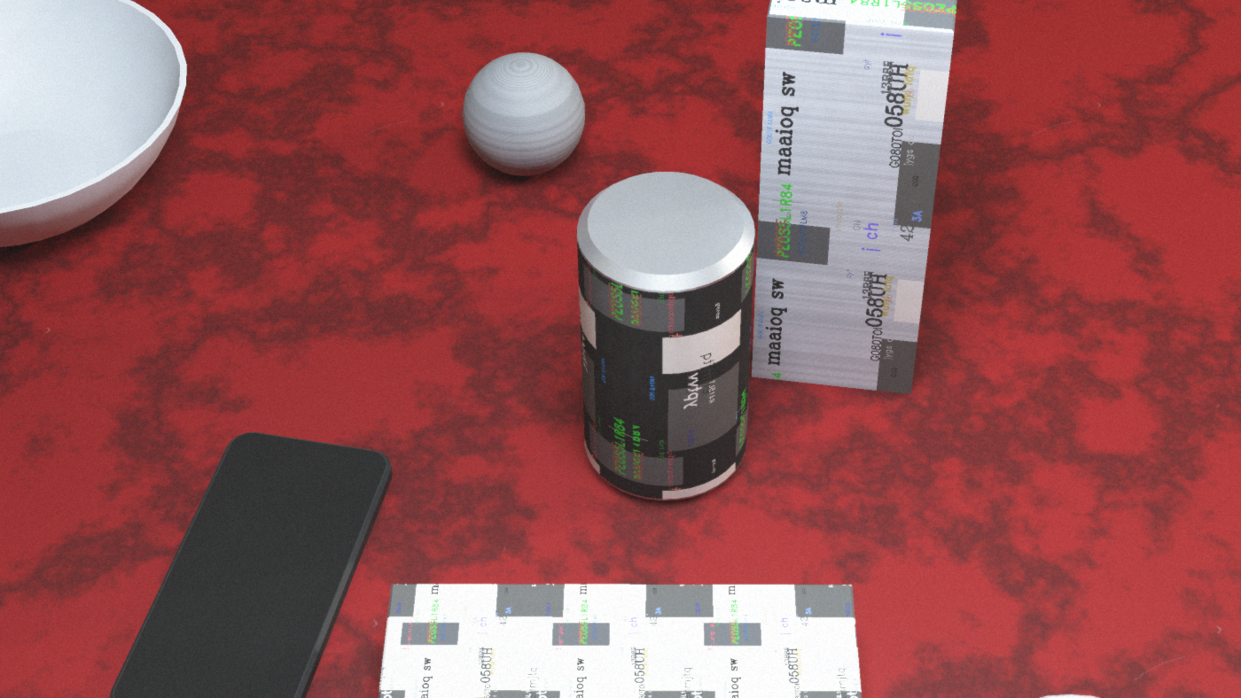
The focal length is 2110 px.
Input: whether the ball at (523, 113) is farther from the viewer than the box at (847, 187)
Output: yep
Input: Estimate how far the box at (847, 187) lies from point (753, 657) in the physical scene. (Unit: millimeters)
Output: 188 millimetres
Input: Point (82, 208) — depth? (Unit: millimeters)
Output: 915 millimetres
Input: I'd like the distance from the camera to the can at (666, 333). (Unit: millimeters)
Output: 771 millimetres
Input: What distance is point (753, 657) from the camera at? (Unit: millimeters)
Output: 741 millimetres
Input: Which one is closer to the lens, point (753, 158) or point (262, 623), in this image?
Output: point (262, 623)
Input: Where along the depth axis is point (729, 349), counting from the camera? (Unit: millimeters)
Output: 791 millimetres
